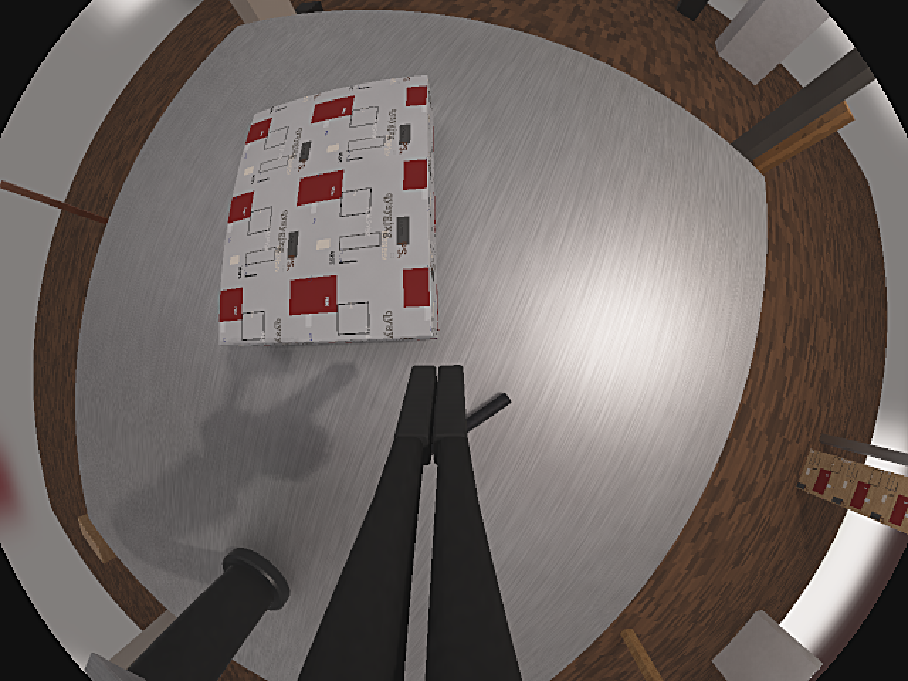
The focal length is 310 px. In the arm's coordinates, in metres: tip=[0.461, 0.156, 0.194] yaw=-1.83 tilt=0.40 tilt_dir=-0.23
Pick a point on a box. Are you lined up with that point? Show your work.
Box: pixel (334, 222)
Where the gripper would land: (449, 361)
Gap right in the picture ≈ -0.073 m
Gap up in the picture ≈ 0.096 m
Picture right, in the arm's axes = (cos(yaw), sin(yaw)) = (cos(-1.83), sin(-1.83)) = (-0.256, -0.967)
Picture up, in the arm's axes = (-sin(yaw), cos(yaw)) = (0.967, -0.256)
Move = gap right × picture right + gap up × picture up = -0.073 × (-0.256, -0.967) + 0.096 × (0.967, -0.256) = (0.112, 0.046) m
New position = tip + move = (0.461, 0.156) + (0.112, 0.046) = (0.573, 0.202) m
Length of the move = √(0.112² + 0.046²) = 0.121 m
Lined up (within 0.02 m)? 0.121 ≥ 0.02, so no
